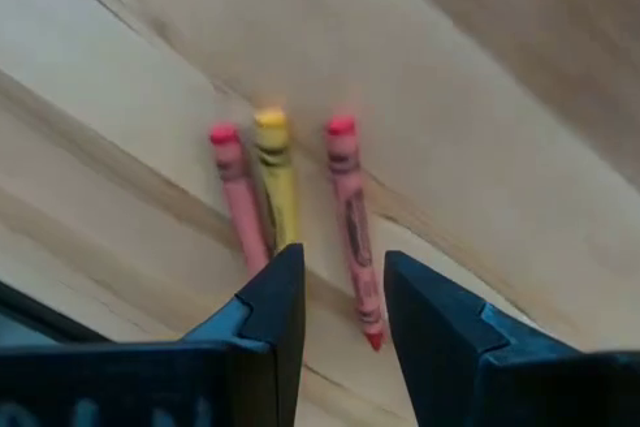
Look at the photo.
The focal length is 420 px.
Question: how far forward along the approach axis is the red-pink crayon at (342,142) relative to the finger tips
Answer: 19 mm.

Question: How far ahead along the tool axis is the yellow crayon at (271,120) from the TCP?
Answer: 21 mm.

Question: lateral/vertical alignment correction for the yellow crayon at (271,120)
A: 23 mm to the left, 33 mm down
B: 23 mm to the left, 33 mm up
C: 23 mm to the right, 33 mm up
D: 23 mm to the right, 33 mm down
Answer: B

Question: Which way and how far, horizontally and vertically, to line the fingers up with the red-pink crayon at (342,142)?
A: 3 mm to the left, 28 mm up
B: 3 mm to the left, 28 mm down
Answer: A

